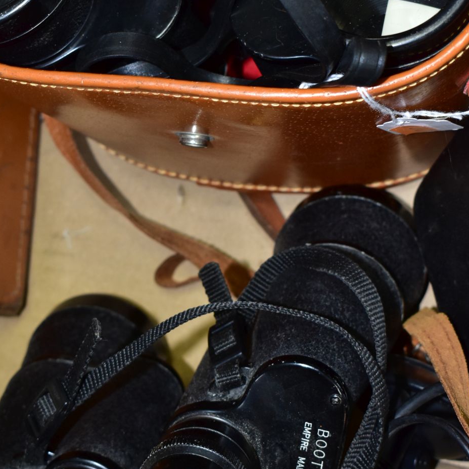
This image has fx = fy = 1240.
- How much length does the ribbed focus ring at pixel x=210, y=455 have?
1) 4cm
2) 6cm
3) 2cm
- 1
- Estimate the camera's range to the ribbed focus ring at pixel x=210, y=455.
1) 93cm
2) 66cm
3) 130cm
4) 47cm
- 4
